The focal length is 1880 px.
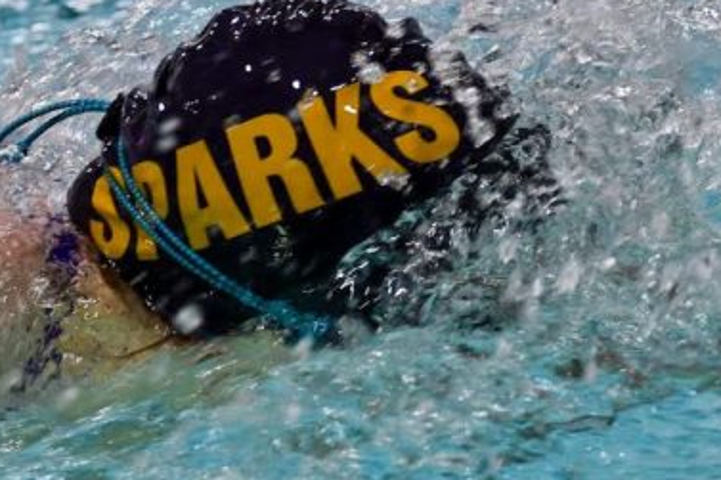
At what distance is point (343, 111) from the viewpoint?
1.89 m

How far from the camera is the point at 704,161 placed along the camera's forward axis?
2316 mm

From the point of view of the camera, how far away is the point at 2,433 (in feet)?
6.54

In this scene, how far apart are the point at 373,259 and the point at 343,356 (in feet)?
0.45

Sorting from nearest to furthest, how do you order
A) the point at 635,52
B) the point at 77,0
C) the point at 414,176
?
1. the point at 414,176
2. the point at 635,52
3. the point at 77,0

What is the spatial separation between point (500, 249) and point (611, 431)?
231mm

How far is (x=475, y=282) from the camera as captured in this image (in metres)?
2.08

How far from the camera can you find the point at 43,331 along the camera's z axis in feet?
6.59

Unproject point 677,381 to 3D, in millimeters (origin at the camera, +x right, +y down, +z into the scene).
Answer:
(353, 158, 2115)

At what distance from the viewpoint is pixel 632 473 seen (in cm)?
195

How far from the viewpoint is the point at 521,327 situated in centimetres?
214

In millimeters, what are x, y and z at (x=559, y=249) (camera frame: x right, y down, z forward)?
(225, 11, 2152)

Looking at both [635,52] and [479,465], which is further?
[635,52]

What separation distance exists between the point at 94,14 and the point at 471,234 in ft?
7.05

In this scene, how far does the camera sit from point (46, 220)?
2086 millimetres

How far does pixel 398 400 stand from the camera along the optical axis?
2010mm

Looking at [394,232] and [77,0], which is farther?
[77,0]

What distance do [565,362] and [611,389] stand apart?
6 cm

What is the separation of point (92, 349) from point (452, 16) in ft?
2.77

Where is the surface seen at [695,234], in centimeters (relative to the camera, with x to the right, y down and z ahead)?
(39, -1, 223)

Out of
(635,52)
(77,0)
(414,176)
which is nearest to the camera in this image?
(414,176)

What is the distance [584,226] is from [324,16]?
417 mm
